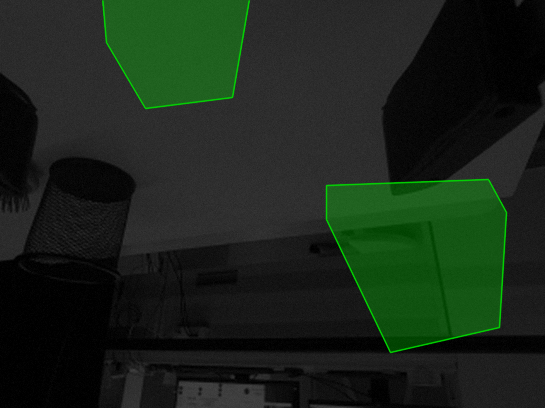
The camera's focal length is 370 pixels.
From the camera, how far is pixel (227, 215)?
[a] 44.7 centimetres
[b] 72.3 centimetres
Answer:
[a]
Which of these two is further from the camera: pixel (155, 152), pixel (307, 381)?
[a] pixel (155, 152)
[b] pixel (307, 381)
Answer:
[b]
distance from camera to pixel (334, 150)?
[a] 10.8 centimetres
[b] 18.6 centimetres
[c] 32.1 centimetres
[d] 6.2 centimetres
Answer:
[c]
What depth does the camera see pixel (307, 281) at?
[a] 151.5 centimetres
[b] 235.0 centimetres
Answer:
[a]
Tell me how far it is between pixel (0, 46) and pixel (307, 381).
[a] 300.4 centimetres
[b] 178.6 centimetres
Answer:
[b]
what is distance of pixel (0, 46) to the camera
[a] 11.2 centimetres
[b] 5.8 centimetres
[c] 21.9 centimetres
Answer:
[c]
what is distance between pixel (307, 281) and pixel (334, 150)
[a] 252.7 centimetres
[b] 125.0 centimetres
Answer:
[b]
